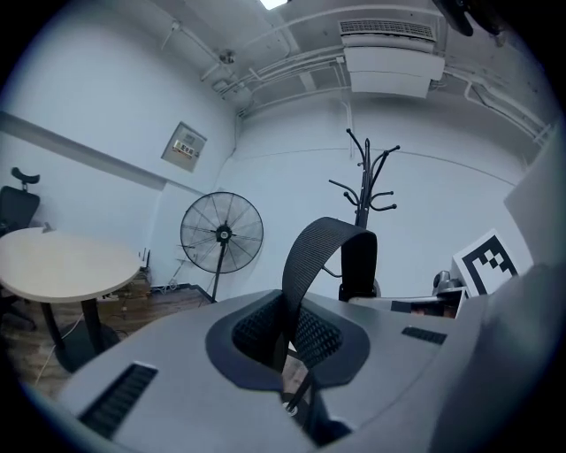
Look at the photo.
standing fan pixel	(220,234)
